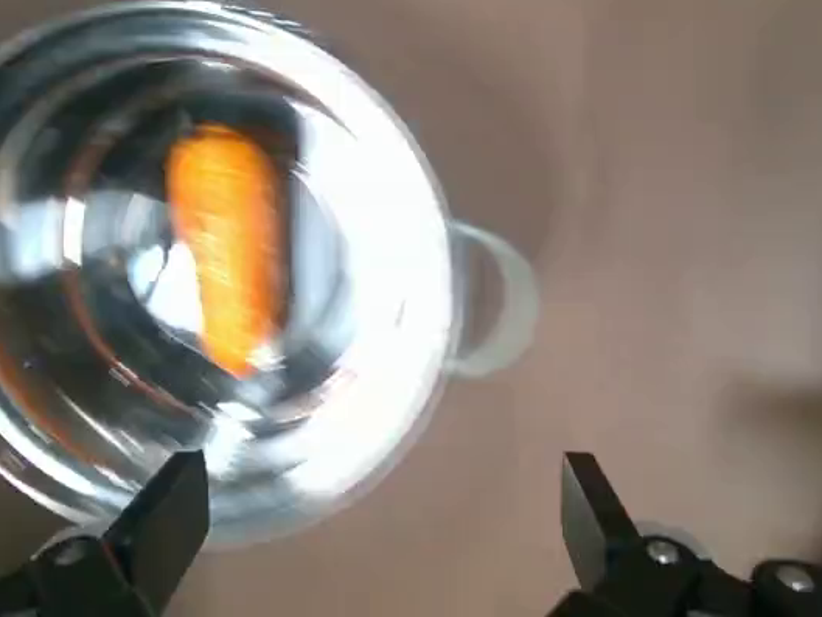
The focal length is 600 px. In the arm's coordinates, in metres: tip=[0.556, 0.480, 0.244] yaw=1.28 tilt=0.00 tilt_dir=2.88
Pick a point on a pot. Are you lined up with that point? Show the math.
Pot: pixel (389, 275)
Going straight down, the gripper lands at: (406, 318)
Error right in the image ≈ -0.011 m
Error up in the image ≈ 0.016 m
Image right, in the arm's axes = (cos(yaw), sin(yaw)) = (cos(1.28), sin(1.28)) = (0.287, 0.958)
Image up, in the arm's axes = (-sin(yaw), cos(yaw)) = (-0.958, 0.287)
Move = error right × image right + error up × image up = -0.011 × (0.287, 0.958) + 0.016 × (-0.958, 0.287) = (-0.018, -0.006) m
Target = tip + move = (0.556, 0.480) + (-0.018, -0.006) = (0.538, 0.474) m
Length of the move = √((-0.018)² + (-0.006)²) = 0.019 m
Lined up (within 0.02 m)? 0.019 < 0.02, so yes
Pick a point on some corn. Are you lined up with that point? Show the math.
Corn: pixel (227, 246)
Going straight down, the gripper lands at: (406, 318)
Error right in the image ≈ -0.097 m
Error up in the image ≈ 0.037 m
Image right, in the arm's axes = (cos(yaw), sin(yaw)) = (cos(1.28), sin(1.28)) = (0.287, 0.958)
Image up, in the arm's axes = (-sin(yaw), cos(yaw)) = (-0.958, 0.287)
Move = error right × image right + error up × image up = -0.097 × (0.287, 0.958) + 0.037 × (-0.958, 0.287) = (-0.063, -0.082) m
Target = tip + move = (0.556, 0.480) + (-0.063, -0.082) = (0.493, 0.398) m
Length of the move = √((-0.063)² + (-0.082)²) = 0.103 m
Lined up (within 0.02 m)? 0.103 ≥ 0.02, so no
